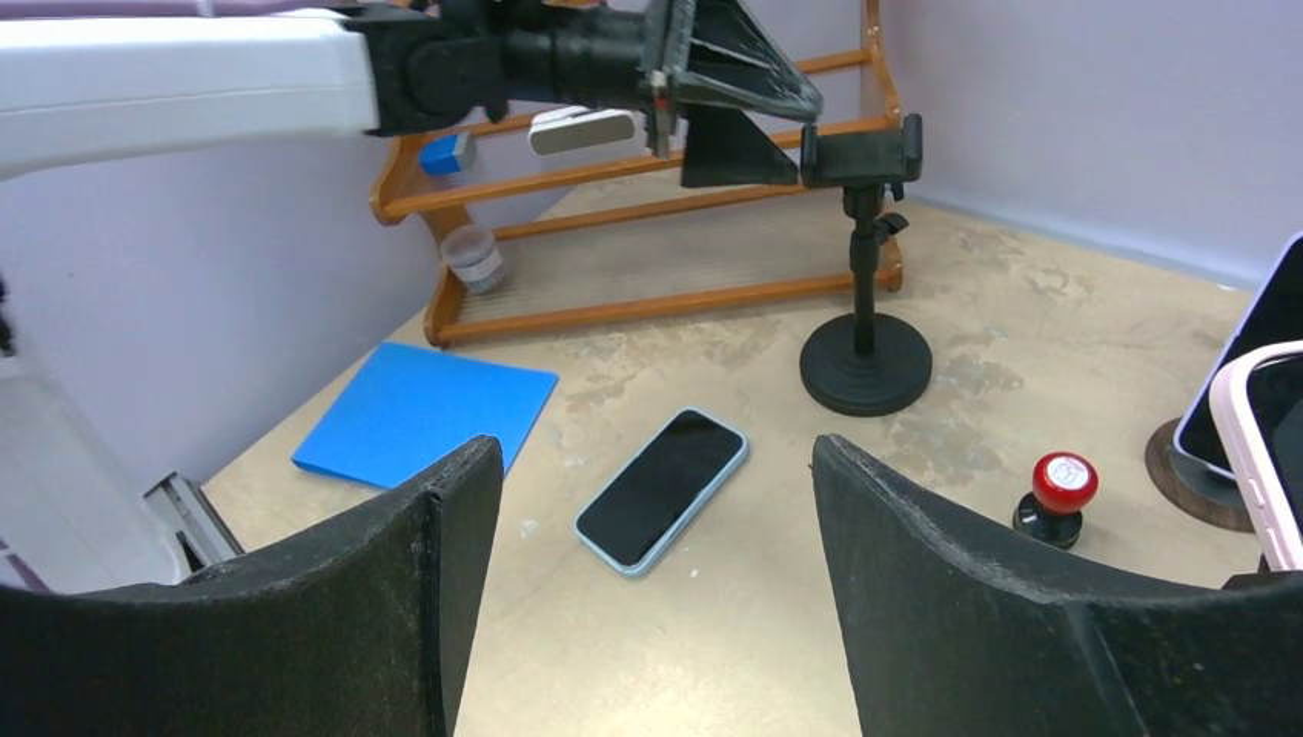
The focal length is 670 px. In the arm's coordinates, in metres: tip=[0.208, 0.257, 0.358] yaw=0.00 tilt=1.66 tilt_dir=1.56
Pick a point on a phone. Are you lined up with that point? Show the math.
Phone: pixel (630, 522)
Where the gripper would land if lowered vertically: below the picture
Offset right in the picture ≈ -0.102 m
Offset up in the picture ≈ 0.190 m
Picture right, in the arm's axes = (cos(yaw), sin(yaw)) = (cos(0.00), sin(0.00)) = (1.000, 0.000)
Picture up, in the arm's axes = (-sin(yaw), cos(yaw)) = (0.000, 1.000)
Move = offset right × picture right + offset up × picture up = -0.102 × (1.000, 0.000) + 0.190 × (0.000, 1.000) = (-0.102, 0.190) m
Target = tip + move = (0.208, 0.257) + (-0.102, 0.190) = (0.106, 0.447) m
Distance to move = √((-0.102)² + 0.190²) = 0.216 m
Lined up (within 0.02 m)? 0.216 ≥ 0.02, so no
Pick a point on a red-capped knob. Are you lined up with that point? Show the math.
Red-capped knob: pixel (1065, 479)
Where the gripper would land if lowered vertically: below the picture
Offset right in the picture ≈ 0.192 m
Offset up in the picture ≈ 0.145 m
Picture right, in the arm's axes = (cos(yaw), sin(yaw)) = (cos(0.00), sin(0.00)) = (1.000, 0.000)
Picture up, in the arm's axes = (-sin(yaw), cos(yaw)) = (0.000, 1.000)
Move = offset right × picture right + offset up × picture up = 0.192 × (1.000, 0.000) + 0.145 × (0.000, 1.000) = (0.192, 0.145) m
Target = tip + move = (0.208, 0.257) + (0.192, 0.145) = (0.400, 0.402) m
Distance to move = √(0.192² + 0.145²) = 0.241 m
Lined up (within 0.02 m)? 0.241 ≥ 0.02, so no
